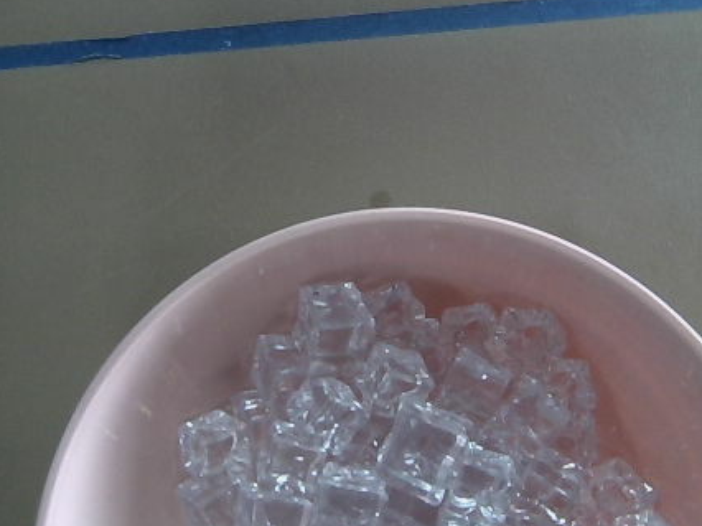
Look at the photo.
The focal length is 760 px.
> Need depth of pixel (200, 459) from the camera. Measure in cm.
26 centimeters.
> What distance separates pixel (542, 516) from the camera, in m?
Close to 0.25 meters.
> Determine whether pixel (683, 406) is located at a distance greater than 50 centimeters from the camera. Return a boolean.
false
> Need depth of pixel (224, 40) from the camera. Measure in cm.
Close to 32 centimeters.
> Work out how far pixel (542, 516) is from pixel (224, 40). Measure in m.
I get 0.22 meters.
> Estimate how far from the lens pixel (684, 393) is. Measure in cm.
Maybe 21 centimeters.
